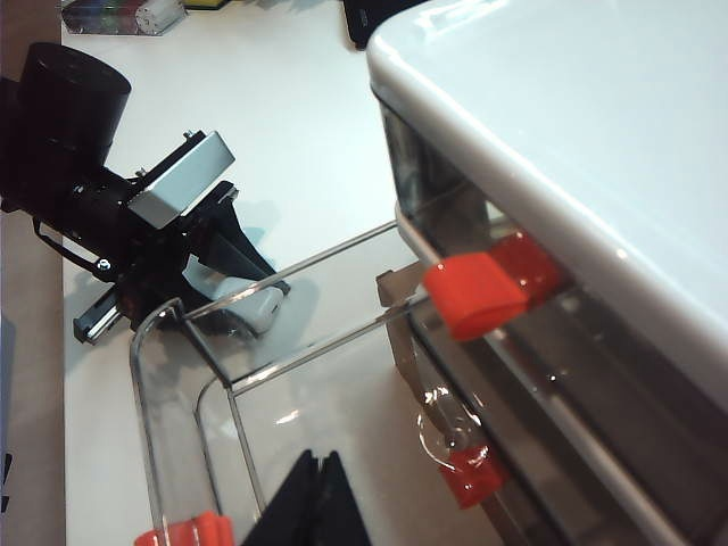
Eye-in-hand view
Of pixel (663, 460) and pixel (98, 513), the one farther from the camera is pixel (98, 513).
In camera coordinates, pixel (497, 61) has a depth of 4 in.
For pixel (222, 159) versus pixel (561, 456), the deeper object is pixel (222, 159).
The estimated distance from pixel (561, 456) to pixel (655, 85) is 4 in.
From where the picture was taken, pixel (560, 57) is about 4 in away.
